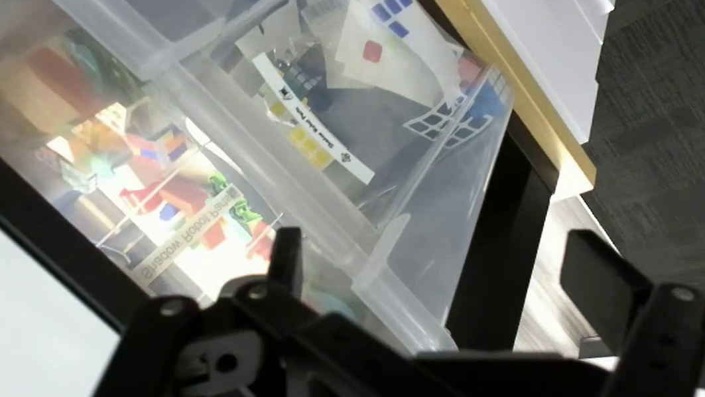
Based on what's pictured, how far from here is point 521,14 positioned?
52.8cm

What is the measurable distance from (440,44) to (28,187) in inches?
12.77

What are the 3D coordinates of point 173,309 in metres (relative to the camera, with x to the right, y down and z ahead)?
(-0.039, 0.024, 0.105)

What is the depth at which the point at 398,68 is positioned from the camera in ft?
1.286

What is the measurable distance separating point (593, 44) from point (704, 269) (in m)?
1.120

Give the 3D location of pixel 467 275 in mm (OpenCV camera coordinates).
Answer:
(89, 59, 379)

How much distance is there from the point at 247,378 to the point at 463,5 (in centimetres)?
41.2

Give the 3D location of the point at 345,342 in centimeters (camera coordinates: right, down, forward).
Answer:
(-0.1, 2.7, 9.0)

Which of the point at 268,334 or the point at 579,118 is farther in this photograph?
the point at 579,118

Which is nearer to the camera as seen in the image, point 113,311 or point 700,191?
point 113,311

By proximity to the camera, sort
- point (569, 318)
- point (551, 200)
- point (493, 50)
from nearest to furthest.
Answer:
point (493, 50) < point (551, 200) < point (569, 318)

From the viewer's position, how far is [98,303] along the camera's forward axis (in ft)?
0.621

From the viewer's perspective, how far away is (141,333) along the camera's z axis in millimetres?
98

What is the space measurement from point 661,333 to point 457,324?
10.20 inches

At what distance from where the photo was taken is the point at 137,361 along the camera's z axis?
90 millimetres

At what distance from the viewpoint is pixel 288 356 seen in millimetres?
95

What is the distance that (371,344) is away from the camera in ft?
0.297

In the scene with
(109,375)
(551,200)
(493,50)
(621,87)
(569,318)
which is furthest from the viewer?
(569,318)

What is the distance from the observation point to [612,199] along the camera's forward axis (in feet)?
4.779

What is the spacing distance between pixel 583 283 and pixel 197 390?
0.374ft

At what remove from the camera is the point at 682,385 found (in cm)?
8.1

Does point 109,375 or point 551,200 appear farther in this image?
point 551,200

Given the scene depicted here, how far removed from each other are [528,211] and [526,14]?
23.9 cm
